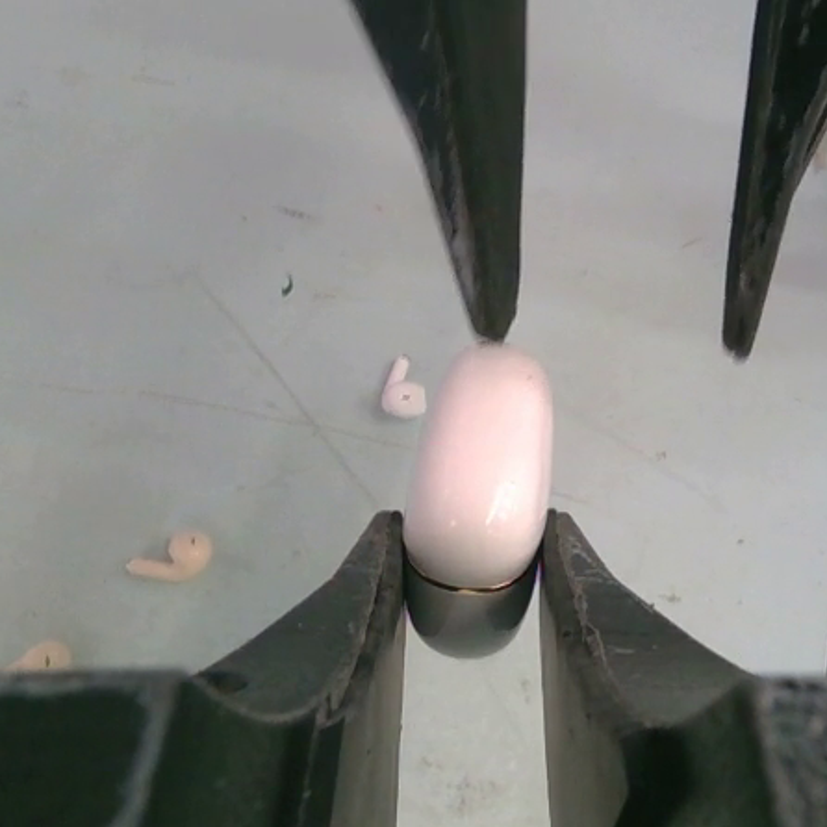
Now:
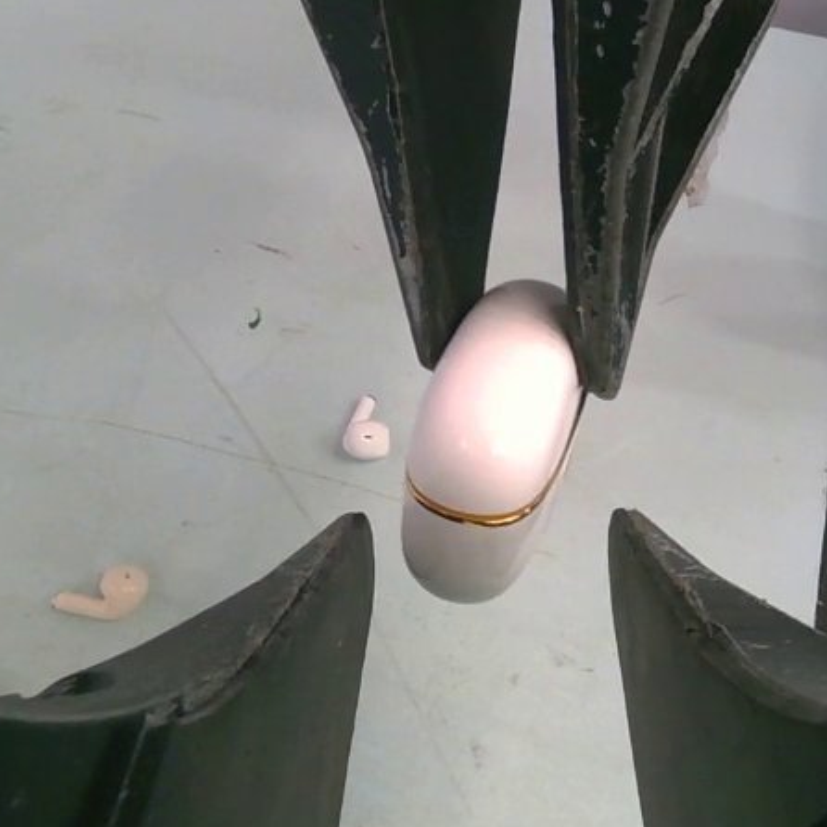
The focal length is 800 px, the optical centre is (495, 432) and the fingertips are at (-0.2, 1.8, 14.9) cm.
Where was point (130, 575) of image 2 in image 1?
[196, 540]
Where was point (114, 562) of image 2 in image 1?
[179, 528]
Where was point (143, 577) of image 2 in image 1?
[207, 541]
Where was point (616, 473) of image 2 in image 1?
[642, 419]
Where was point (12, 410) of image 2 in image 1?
[66, 387]
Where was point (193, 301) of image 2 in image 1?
[226, 270]
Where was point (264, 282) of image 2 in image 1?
[293, 248]
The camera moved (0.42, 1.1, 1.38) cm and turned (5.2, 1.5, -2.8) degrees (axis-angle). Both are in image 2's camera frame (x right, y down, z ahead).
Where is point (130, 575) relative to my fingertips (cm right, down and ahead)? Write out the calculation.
In image 1: (196, 540)
Lens distortion: small
Without the rotation = (196, 540) rotated by (-5.2, -1.5, 2.8) degrees = (160, 601)
Parallax in x = 160 - 130 = 30 px
Pixels from centre = 160 - 495 = -335 px
Depth = (focal length * move right - pixels from centre * move ahead) / parallax = (800 * 0.42 - (-335) * 1.38) / 30 = (336 - (-462.3)) / 30 = 798.3 / 30 = 26.6 cm
Right of the camera = (x - centre x) * depth / focal length = (130 - 495) * 26.6 / 800 = -12.1 cm
Down from the camera = (y - centre y) * depth / focal length = (575 - 432) * 26.6 / 800 = 4.8 cm
Offset = (right, down, depth) - fingertips = (-12.1, 4.8, 26.6) - (-0.2, 1.8, 14.9) = (-11.9, 3.0, 11.7) cm
If I closed now, would that point be between the fingertips? no
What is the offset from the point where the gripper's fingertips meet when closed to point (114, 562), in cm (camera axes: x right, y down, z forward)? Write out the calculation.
In image 1: (179, 528)
Lens distortion: small
Without the rotation = (179, 528) rotated by (-5.2, -1.5, 2.8) degrees = (144, 588)
Parallax in x = 144 - 114 = 30 px
Pixels from centre = 144 - 495 = -351 px
Depth = (focal length * move right - pixels from centre * move ahead) / parallax = (800 * 0.42 - (-351) * 1.38) / 30 = (336 - (-484.38)) / 30 = 820.38 / 30 = 27.3 cm
Right of the camera = (x - centre x) * depth / focal length = (114 - 495) * 27.3 / 800 = -13.0 cm
Down from the camera = (y - centre y) * depth / focal length = (562 - 432) * 27.3 / 800 = 4.4 cm
Offset = (right, down, depth) - fingertips = (-13.0, 4.4, 27.3) - (-0.2, 1.8, 14.9) = (-12.8, 2.6, 12.4) cm
If I closed now, would that point be between the fingertips? no
